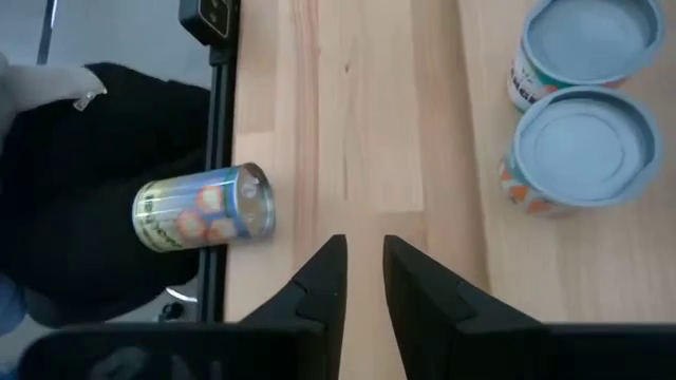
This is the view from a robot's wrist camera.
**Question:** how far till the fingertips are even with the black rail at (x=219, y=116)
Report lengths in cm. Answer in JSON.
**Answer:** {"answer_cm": 27.4}

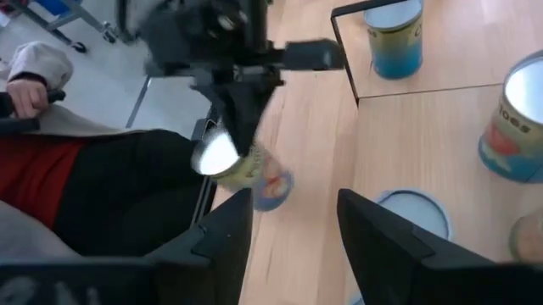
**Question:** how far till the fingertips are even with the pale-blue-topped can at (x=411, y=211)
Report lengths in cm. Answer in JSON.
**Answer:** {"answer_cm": 10.6}

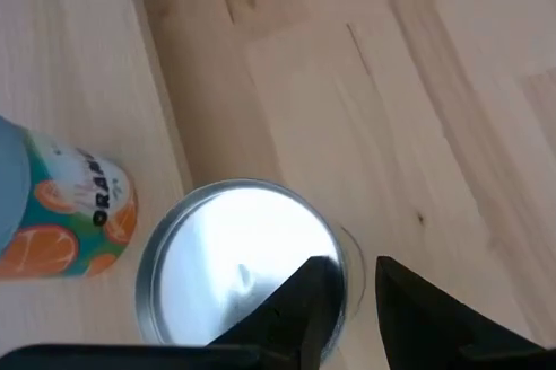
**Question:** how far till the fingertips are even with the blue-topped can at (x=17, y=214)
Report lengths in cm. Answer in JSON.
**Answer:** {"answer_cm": 1.9}

